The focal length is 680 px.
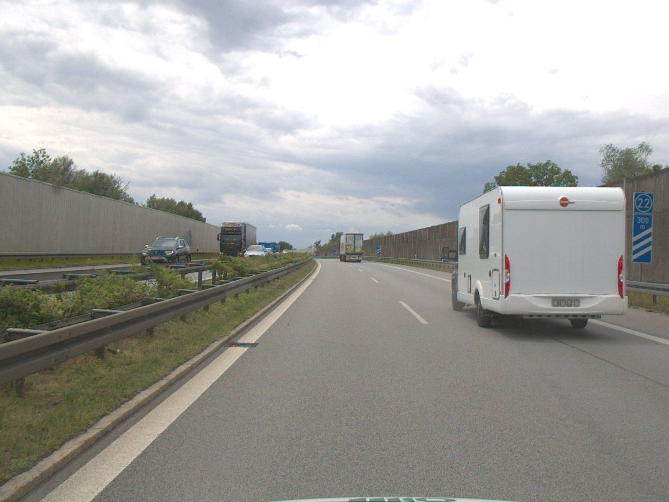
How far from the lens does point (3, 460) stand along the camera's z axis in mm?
4439

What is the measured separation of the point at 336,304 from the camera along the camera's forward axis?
18.8 metres

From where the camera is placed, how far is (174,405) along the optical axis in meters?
6.70

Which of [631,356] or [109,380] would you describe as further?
[631,356]

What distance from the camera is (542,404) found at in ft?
22.1

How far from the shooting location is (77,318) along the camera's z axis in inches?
296

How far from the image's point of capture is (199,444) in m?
5.42

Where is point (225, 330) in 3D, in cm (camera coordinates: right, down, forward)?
(-186, 128, 1158)

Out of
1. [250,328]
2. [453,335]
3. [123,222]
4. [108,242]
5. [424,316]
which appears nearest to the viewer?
[453,335]

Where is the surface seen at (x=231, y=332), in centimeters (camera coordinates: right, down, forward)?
(-174, 131, 1149)

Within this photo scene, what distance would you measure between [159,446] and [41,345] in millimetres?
1217

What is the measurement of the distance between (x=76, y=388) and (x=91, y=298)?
9.36 ft

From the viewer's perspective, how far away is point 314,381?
785 cm

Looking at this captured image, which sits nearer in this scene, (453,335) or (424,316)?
(453,335)

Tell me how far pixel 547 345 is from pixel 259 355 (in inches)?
183

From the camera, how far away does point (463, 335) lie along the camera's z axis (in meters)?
12.1

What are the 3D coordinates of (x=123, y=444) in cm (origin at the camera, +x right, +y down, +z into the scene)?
(-164, 144, 537)

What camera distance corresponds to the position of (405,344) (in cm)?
1097

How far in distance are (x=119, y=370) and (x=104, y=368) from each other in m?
0.16

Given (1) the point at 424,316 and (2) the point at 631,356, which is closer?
(2) the point at 631,356

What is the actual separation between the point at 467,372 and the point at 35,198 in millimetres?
35628

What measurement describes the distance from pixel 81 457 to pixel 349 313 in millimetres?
11265

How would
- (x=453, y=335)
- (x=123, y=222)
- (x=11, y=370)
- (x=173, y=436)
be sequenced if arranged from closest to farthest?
1. (x=11, y=370)
2. (x=173, y=436)
3. (x=453, y=335)
4. (x=123, y=222)
